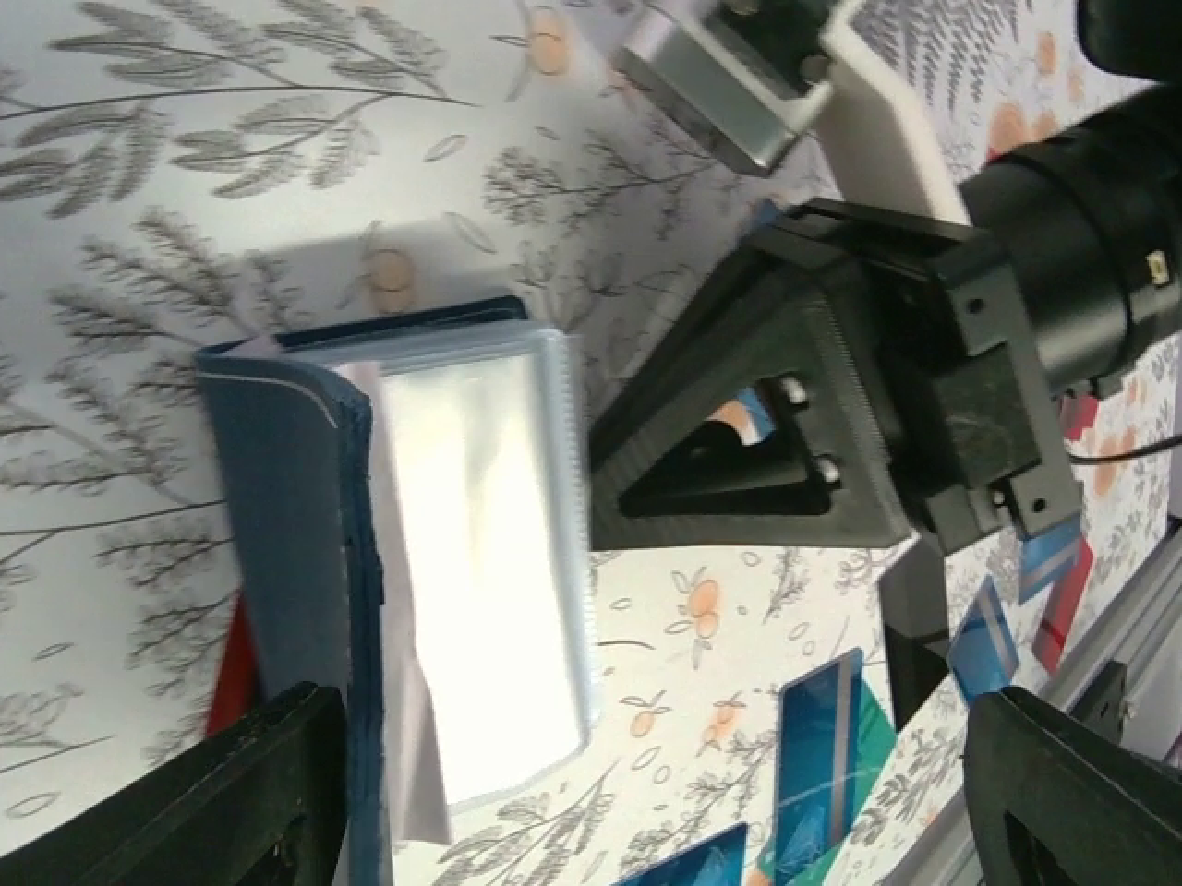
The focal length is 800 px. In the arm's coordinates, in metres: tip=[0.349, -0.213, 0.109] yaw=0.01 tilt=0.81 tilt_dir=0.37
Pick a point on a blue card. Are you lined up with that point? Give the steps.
Blue card: pixel (819, 700)
Spot straight below the gripper: (324, 549)
Offset right in the image ≈ 0.184 m
Offset up in the image ≈ -0.104 m
Image right, in the arm's axes = (cos(yaw), sin(yaw)) = (cos(0.01), sin(0.01)) = (1.000, 0.010)
Image up, in the arm's axes = (-sin(yaw), cos(yaw)) = (-0.010, 1.000)
Move = offset right * image right + offset up * image up = 0.184 * (1.000, 0.010) + (-0.104) * (-0.010, 1.000) = (0.185, -0.102) m
New position = tip + move = (0.349, -0.213) + (0.185, -0.102) = (0.534, -0.315) m
Distance to move = sqrt(0.185^2 + (-0.102)^2) = 0.211 m
Lined up (within 0.02 m)? 0.211 >= 0.02, so no
